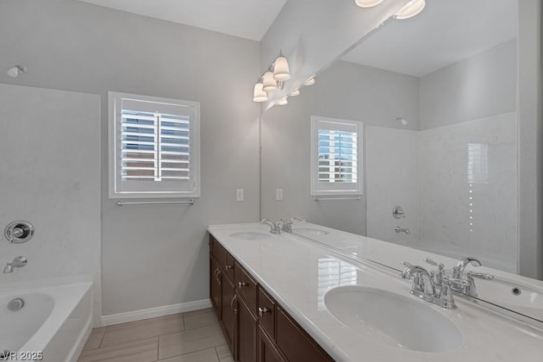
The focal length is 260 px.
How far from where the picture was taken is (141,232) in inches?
96.2

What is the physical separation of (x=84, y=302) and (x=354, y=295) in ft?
7.12

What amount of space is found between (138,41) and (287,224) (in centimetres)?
221

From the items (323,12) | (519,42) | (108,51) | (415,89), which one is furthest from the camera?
(108,51)

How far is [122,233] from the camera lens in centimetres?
238

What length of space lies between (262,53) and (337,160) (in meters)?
1.86

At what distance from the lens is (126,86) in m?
2.41

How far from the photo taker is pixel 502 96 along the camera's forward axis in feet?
2.78

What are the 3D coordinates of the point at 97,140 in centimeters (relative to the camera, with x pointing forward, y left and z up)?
(229, 154, 35)

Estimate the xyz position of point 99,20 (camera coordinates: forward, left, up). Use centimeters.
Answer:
(235, 155, 145)

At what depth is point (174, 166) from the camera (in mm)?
2543

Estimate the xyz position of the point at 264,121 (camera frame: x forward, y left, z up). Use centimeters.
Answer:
(284, 8, 64)

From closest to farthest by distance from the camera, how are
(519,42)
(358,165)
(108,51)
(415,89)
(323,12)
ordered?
(519,42) → (415,89) → (358,165) → (323,12) → (108,51)

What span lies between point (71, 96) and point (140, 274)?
1.69 meters

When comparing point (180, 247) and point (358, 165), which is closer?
point (358, 165)

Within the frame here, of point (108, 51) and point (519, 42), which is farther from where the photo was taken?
point (108, 51)

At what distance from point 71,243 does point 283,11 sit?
2800mm

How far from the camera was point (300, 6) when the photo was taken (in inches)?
85.3

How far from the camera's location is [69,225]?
2.22 metres

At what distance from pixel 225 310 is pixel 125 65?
2.34 m

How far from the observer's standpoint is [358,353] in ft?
2.20

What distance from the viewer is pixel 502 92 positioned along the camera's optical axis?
0.85 meters

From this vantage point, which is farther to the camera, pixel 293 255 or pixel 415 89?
pixel 293 255
